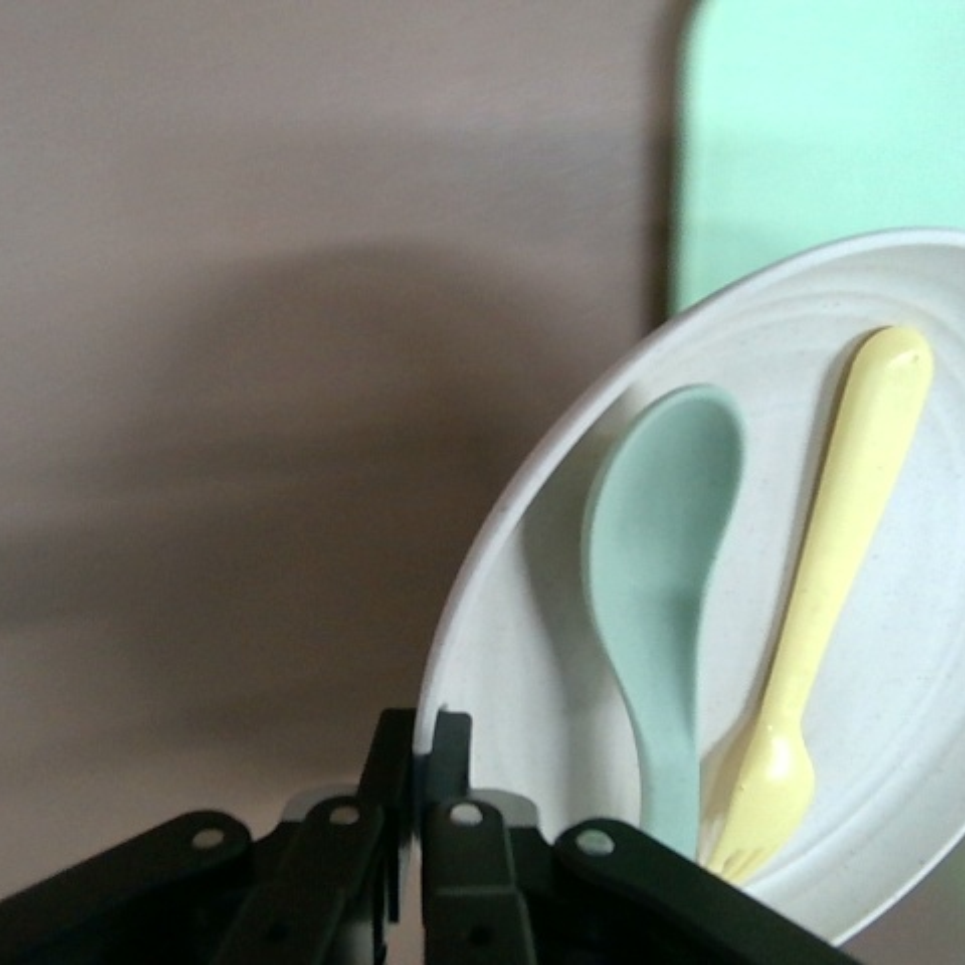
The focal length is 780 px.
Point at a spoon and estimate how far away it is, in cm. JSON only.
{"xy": [664, 487], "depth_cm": 15.9}
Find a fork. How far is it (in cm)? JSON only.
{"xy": [889, 380], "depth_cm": 17.8}
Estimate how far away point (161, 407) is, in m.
0.239
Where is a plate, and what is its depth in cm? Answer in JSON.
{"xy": [963, 624], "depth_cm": 21.7}
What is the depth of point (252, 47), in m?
0.215
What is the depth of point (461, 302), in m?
0.262
